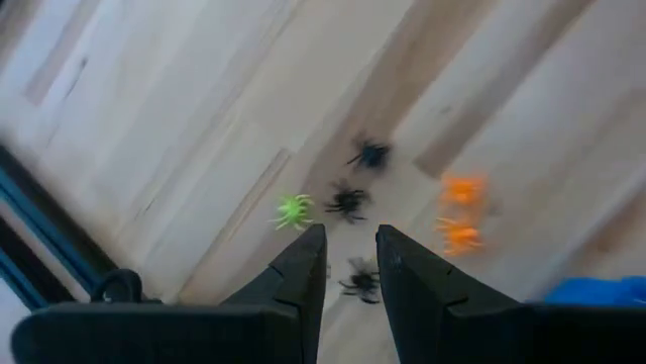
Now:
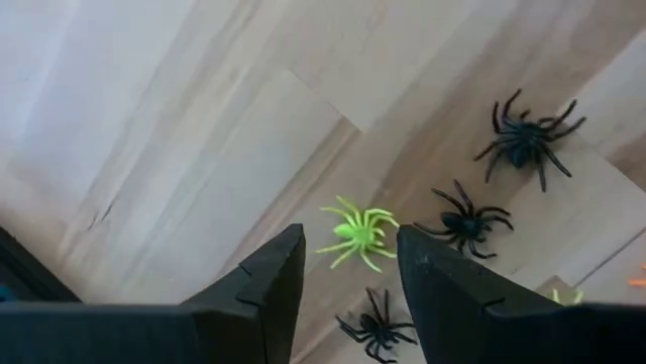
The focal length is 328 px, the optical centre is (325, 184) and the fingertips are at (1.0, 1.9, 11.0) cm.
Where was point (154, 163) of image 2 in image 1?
[179, 178]
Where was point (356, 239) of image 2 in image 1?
[290, 213]
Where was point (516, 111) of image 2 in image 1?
[366, 140]
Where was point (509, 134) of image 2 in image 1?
[363, 151]
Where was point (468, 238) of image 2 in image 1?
[350, 209]
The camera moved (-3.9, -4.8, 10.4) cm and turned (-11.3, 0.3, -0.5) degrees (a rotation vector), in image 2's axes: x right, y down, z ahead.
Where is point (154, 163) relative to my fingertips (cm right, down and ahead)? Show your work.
Same point in image 1: (179, 178)
Lens distortion: small
Without the rotation = (179, 178) rotated by (11.3, -0.3, 0.5) degrees = (174, 111)
Shift in y = 111 - 163 = -52 px
Pixels from centre = 111 - 184 = -73 px
Depth = (focal length × move down - pixels from centre × move ahead) / shift = (328 × (-4.8) - (-73) × 10.4) / (-52) = (-1574.4 - (-759.2)) / (-52) = -815.2 / (-52) = 15.7 cm
Right of the camera = (x - centre x) × depth / focal length = (154 - 325) × 15.7 / 328 = -8.2 cm
Down from the camera = (y - centre y) × depth / focal length = (163 - 184) × 15.7 / 328 = -1.0 cm
Offset = (right, down, depth) - fingertips = (-8.2, -1.0, 15.7) - (1.0, 1.9, 11.0) = (-9.2, -2.9, 4.7) cm
Between the fingers? no
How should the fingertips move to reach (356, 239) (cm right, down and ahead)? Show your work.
Same point in image 1: (290, 213)
Lens distortion: small
Without the rotation = (290, 213) rotated by (11.3, -0.3, 0.5) degrees = (288, 148)
Shift in y = 148 - 239 = -91 px
Pixels from centre = 148 - 184 = -36 px
Depth = (focal length × move down - pixels from centre × move ahead) / shift = (328 × (-4.8) - (-36) × 10.4) / (-91) = (-1574.4 - (-374.4)) / (-91) = -1200 / (-91) = 13.2 cm
Right of the camera = (x - centre x) × depth / focal length = (356 - 325) × 13.2 / 328 = 1.2 cm
Down from the camera = (y - centre y) × depth / focal length = (239 - 184) × 13.2 / 328 = 2.2 cm
Offset = (right, down, depth) - fingertips = (1.2, 2.2, 13.2) - (1.0, 1.9, 11.0) = (0.2, 0.3, 2.2) cm
Between the fingers? no
